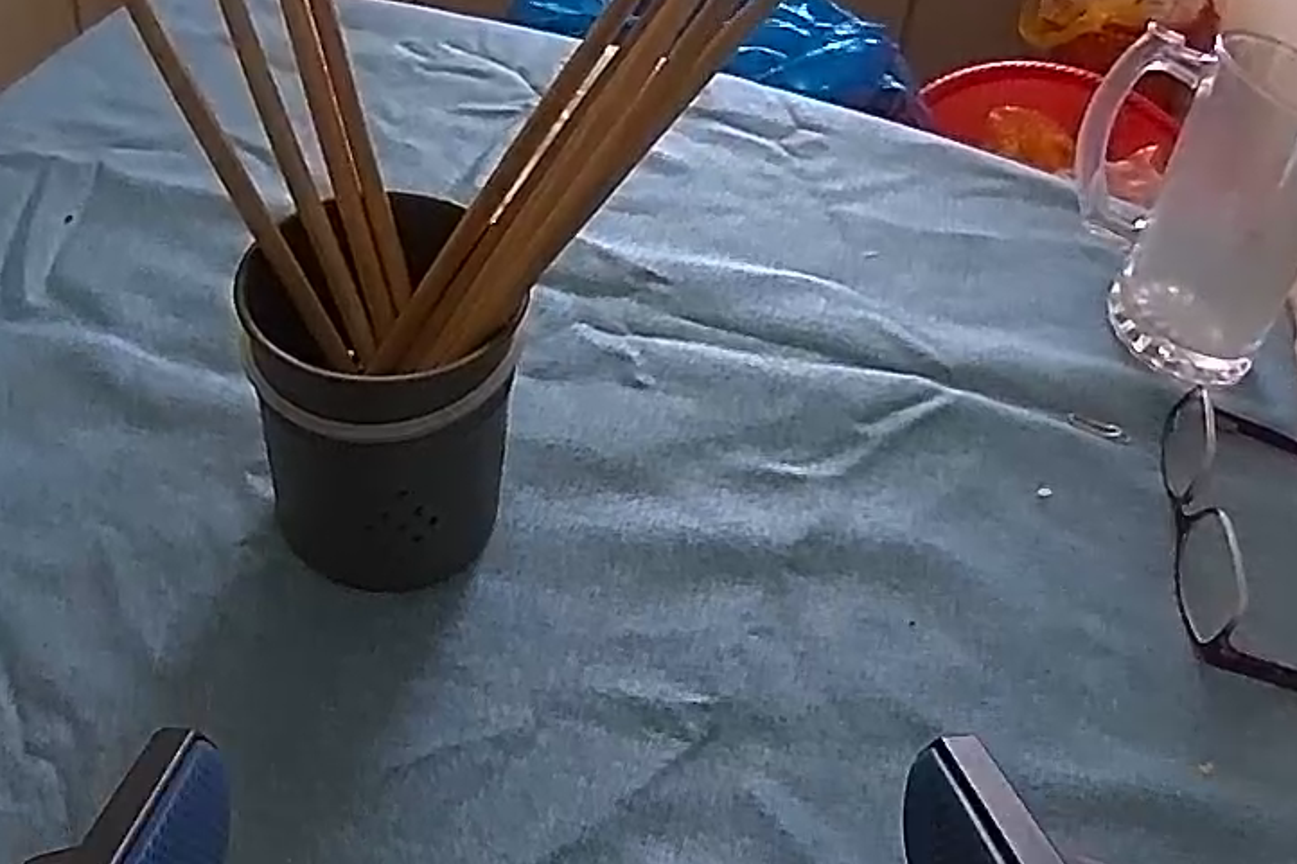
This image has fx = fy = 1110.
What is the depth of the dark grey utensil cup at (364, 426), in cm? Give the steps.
Actual size ≈ 7.1 cm
Opposite edges: (262, 413), (504, 445)
Apparent size = √((504 − 262)² + (445 − 413)²) = 244 px
Depth = focal length × actual size / apparent size = 1110 × 7.1 / 244 = 32.3 cm
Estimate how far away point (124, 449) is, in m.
0.379
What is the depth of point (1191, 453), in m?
0.416
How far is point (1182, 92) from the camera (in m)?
1.079
